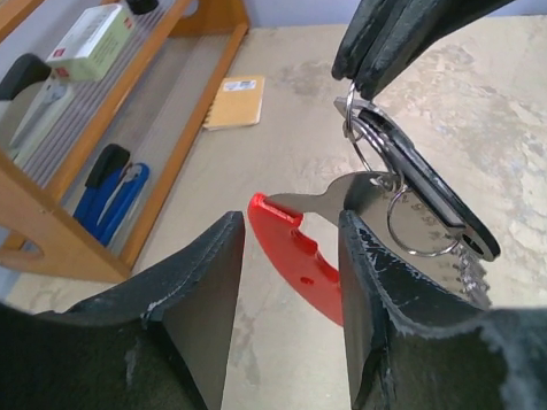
the stapler at [31, 97] axial distance ahead of gripper ... 270 millimeters
the stapler at [31, 97] left-right offset from the gripper axis ... left by 285 millimeters
